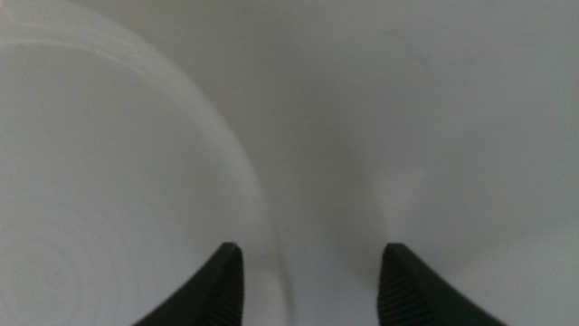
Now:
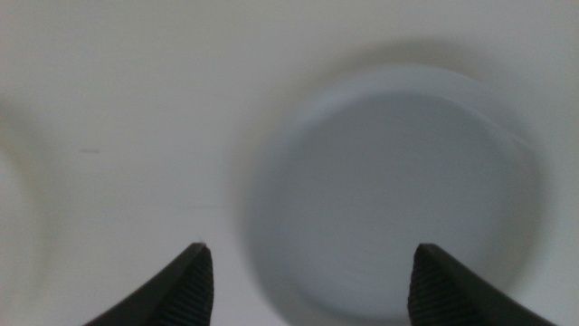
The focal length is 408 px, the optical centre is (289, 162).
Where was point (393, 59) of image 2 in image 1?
out of view
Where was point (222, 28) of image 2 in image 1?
out of view
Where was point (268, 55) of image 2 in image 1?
out of view
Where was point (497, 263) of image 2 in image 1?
out of view
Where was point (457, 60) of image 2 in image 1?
out of view
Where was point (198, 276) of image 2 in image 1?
on the gripper
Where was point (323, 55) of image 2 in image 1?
out of view
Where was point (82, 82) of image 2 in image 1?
out of view
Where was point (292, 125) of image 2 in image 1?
out of view
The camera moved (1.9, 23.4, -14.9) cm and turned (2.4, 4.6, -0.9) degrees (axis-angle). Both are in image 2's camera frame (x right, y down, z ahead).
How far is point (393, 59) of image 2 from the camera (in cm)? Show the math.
Match in image 1: out of view, so can't triangulate
Depth ≈ 26.6 cm
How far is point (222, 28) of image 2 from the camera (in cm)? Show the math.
Match in image 1: out of view, so can't triangulate
Depth ≈ 28.1 cm
